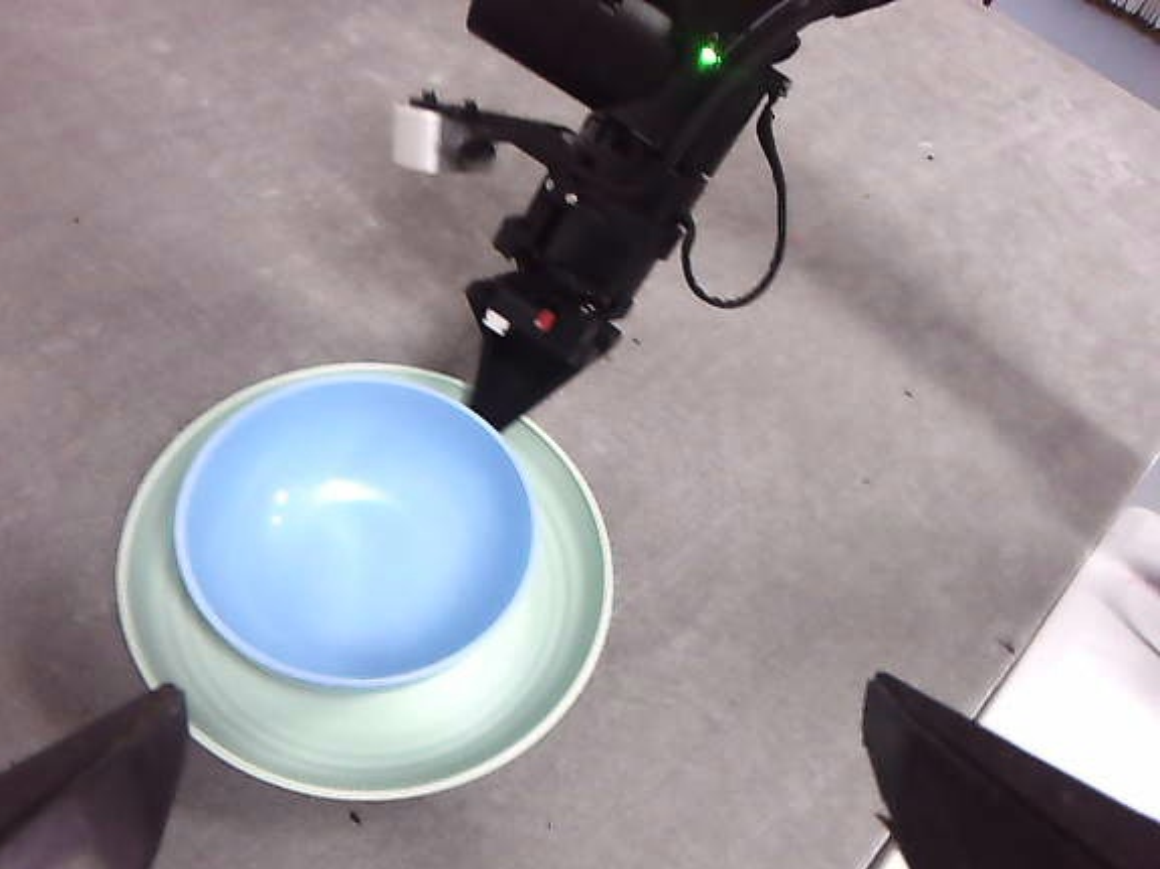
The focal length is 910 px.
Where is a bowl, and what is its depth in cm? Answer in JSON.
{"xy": [354, 529], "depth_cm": 41.8}
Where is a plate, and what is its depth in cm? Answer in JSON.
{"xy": [565, 605], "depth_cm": 39.2}
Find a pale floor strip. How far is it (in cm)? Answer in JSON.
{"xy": [1100, 664], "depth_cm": 45.3}
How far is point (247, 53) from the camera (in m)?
0.607
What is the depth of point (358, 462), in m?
0.416
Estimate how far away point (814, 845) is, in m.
0.374
